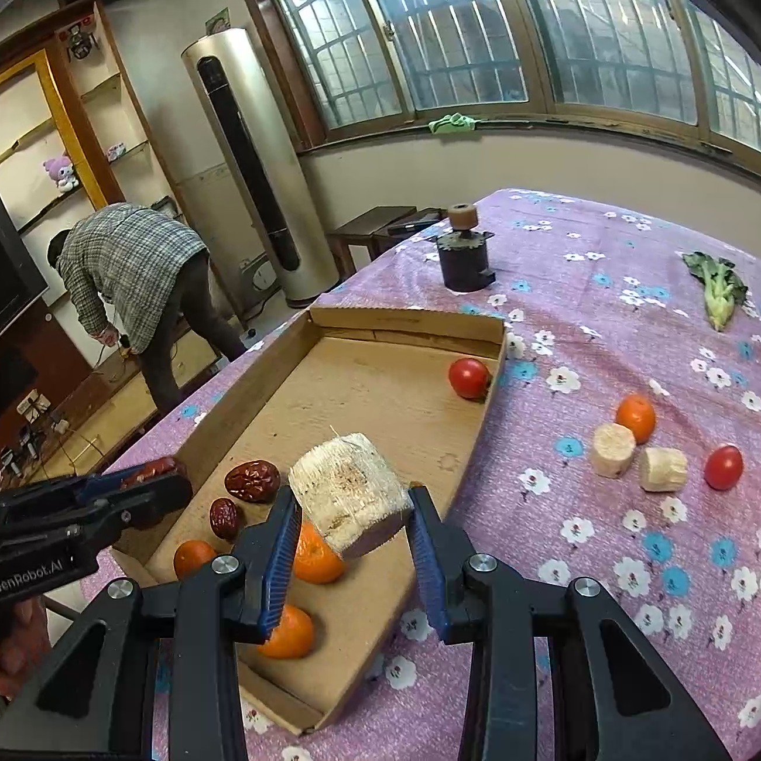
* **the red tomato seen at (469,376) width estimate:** 3.2 centimetres.
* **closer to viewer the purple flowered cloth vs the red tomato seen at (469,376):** The red tomato.
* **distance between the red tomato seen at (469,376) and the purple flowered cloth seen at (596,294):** 20.9 centimetres.
